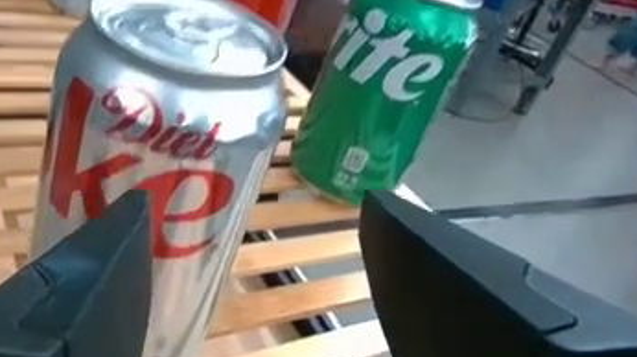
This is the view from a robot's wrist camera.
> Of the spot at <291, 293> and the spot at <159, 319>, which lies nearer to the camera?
Going with the spot at <159, 319>.
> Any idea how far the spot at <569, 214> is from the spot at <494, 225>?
Roughly 501mm.
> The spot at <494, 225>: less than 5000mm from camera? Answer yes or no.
yes
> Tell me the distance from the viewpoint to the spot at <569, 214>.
Somewhere near 2812mm.
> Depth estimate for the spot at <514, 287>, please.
The spot at <514, 287> sits about 76mm away.
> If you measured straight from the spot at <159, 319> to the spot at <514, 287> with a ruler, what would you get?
Roughly 124mm in a straight line.
